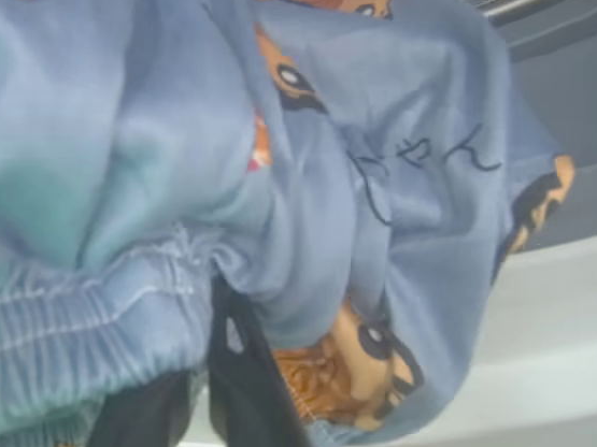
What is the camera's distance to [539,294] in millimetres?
173

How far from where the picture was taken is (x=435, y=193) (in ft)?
0.38

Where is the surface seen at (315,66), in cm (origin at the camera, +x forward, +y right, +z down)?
(12.0, 0.4, -3.5)

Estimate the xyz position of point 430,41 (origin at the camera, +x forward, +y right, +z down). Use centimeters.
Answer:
(12.3, 2.9, -4.1)

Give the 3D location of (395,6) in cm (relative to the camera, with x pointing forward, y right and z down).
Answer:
(13.2, 2.3, -5.3)

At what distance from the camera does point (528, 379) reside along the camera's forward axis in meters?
0.19

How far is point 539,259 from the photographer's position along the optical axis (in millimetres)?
163

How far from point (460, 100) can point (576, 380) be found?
121 millimetres

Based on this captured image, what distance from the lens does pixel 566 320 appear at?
0.598 ft

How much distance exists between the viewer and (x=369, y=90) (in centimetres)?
12.0

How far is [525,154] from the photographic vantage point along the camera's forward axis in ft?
0.39

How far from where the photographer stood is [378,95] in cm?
12.0

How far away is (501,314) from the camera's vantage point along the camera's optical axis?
0.18 m
